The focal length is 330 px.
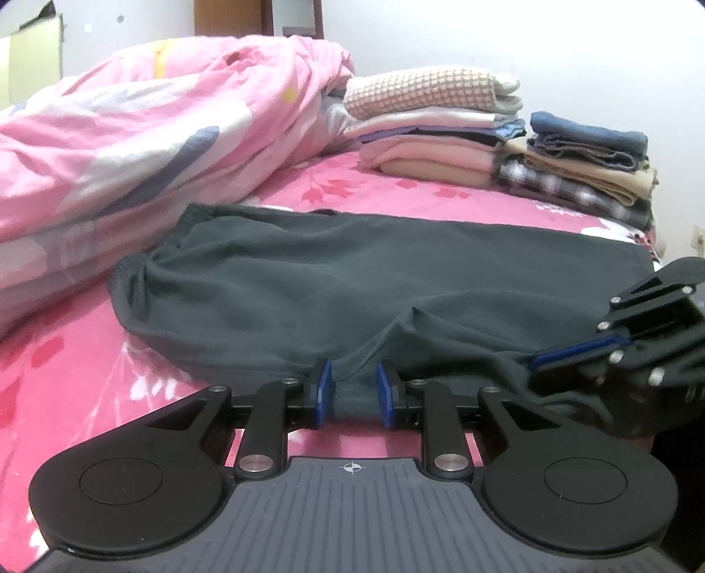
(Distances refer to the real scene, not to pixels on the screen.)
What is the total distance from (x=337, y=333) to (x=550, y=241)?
0.222 m

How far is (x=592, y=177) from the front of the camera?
0.354 meters

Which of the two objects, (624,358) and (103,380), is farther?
(103,380)

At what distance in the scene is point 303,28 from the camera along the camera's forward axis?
2.082 meters

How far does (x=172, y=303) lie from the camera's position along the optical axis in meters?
0.229

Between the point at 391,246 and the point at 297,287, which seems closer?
the point at 297,287

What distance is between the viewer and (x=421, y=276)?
24.5cm

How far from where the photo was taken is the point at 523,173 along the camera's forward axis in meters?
0.429

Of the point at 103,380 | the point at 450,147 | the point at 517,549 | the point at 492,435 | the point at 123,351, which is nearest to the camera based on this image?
the point at 517,549

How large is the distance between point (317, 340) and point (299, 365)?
2.5 centimetres

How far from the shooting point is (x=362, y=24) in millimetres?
1497

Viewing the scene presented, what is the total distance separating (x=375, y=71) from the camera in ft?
5.310

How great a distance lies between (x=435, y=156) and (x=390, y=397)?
522 mm

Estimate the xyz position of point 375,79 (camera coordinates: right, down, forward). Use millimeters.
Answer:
(41, -389, 522)

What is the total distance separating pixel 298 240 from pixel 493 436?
0.811 ft

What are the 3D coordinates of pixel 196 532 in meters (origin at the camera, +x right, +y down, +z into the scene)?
(-0.025, 0.039, 0.037)

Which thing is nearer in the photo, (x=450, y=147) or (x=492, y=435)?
(x=492, y=435)

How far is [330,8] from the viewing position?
156.4cm

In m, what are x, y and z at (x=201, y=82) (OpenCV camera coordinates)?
(-0.252, -0.343, 0.426)

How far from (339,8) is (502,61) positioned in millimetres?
1143

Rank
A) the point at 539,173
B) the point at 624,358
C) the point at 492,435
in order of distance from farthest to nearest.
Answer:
the point at 539,173 > the point at 624,358 > the point at 492,435

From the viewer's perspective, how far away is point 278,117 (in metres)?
0.524

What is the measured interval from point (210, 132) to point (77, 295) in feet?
0.865
